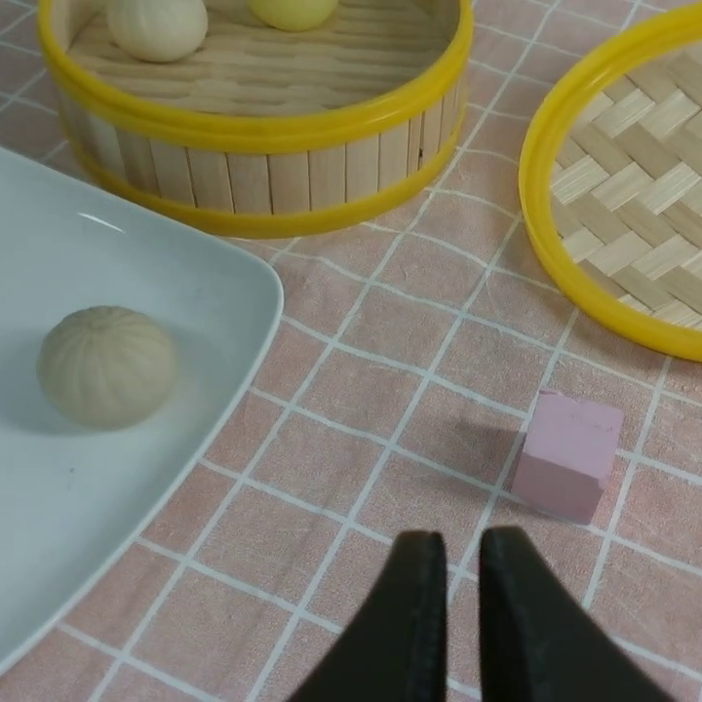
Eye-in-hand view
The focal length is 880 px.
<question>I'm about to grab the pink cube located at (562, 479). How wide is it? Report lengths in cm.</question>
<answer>3.4 cm</answer>
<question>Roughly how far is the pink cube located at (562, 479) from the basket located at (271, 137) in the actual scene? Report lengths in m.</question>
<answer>0.203 m</answer>
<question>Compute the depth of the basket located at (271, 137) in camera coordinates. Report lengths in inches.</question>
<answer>16.0 in</answer>
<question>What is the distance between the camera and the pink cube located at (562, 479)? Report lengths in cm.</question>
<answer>34.0 cm</answer>
